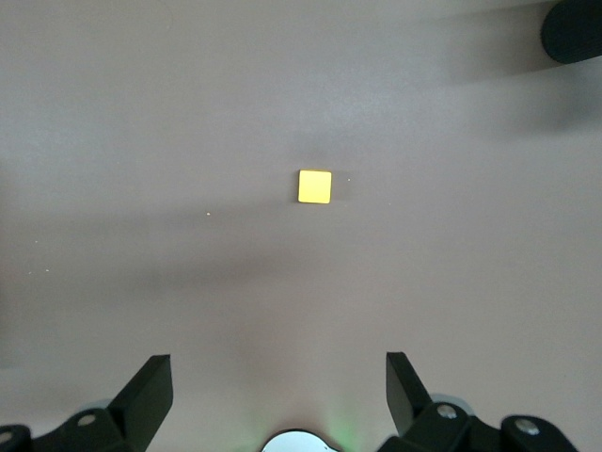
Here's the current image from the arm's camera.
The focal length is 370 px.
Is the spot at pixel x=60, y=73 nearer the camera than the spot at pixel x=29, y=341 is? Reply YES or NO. YES.
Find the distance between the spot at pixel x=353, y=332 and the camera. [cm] 67.8 cm.
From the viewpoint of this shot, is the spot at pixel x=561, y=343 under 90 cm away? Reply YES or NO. YES.
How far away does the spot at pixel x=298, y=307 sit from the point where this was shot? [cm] 66.7 cm.
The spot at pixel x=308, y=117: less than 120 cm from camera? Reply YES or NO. YES.
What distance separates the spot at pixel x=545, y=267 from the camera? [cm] 64.8 cm.
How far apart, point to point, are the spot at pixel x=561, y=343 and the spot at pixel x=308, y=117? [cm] 62.7 cm.
